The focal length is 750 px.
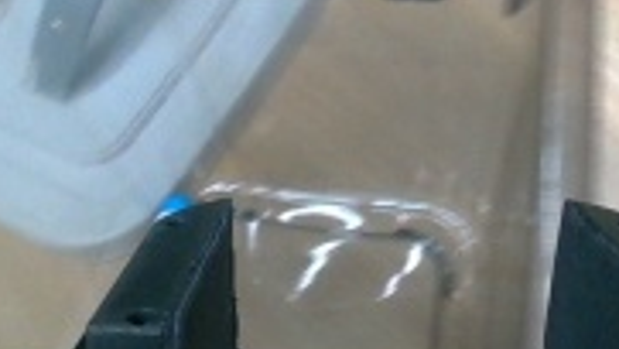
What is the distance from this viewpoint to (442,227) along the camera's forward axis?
283 mm

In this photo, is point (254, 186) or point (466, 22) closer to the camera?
point (466, 22)

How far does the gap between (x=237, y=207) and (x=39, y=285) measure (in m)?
0.086

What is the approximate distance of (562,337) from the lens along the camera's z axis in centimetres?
9.9

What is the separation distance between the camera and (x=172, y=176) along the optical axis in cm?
30.9

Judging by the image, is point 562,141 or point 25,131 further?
point 25,131

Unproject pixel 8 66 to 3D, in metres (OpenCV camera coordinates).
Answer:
(-0.085, -0.030, 0.213)

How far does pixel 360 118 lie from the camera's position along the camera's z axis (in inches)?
12.45

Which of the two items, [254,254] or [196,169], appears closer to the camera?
[254,254]

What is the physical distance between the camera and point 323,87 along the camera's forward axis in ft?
1.077

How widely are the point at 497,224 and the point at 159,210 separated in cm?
13.4

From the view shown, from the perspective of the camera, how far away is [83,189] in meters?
0.314

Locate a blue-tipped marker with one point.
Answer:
[176,207]

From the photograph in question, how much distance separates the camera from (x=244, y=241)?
0.294m

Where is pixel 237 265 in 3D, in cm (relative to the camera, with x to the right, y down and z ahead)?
(-2.8, 3.6, 29.0)

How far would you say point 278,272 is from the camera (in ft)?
0.936

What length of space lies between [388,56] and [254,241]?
10.3 centimetres

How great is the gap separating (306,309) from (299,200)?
0.047 m
